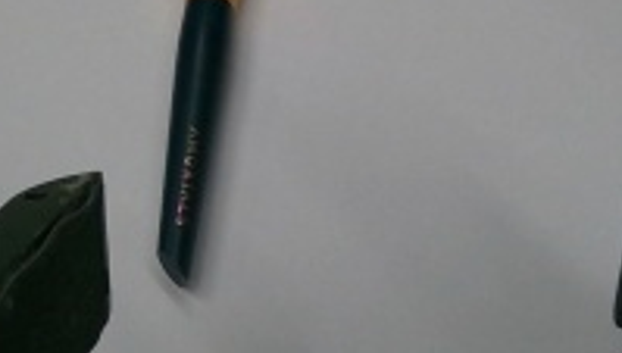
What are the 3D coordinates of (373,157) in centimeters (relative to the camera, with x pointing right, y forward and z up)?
(1.8, 19.9, 0.6)

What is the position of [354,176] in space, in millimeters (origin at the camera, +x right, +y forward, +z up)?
(12, 196, 0)

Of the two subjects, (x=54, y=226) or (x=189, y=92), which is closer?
(x=54, y=226)

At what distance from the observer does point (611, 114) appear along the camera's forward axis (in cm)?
20.3

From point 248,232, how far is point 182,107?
0.142 ft

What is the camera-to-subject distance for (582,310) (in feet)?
0.557

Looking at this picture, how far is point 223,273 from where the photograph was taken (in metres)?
0.181

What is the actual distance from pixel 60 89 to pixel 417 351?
0.142 meters

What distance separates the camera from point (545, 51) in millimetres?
219

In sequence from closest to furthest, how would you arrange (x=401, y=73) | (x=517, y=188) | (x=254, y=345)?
1. (x=254, y=345)
2. (x=517, y=188)
3. (x=401, y=73)

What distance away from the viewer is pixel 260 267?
181mm

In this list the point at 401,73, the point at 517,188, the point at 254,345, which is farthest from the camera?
the point at 401,73

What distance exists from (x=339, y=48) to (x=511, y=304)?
0.330ft

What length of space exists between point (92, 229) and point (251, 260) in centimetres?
9.3

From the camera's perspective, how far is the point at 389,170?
0.196 metres

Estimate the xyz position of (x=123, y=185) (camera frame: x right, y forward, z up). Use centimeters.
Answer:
(-5.5, 19.8, -0.3)

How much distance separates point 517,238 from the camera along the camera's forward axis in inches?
7.16

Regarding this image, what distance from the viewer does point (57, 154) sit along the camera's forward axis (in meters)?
0.206

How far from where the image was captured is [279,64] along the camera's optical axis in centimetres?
22.2

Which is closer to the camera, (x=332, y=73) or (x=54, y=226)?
(x=54, y=226)

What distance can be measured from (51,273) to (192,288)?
0.101 meters

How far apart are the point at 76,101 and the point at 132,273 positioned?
68 millimetres

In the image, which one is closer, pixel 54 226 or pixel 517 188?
pixel 54 226
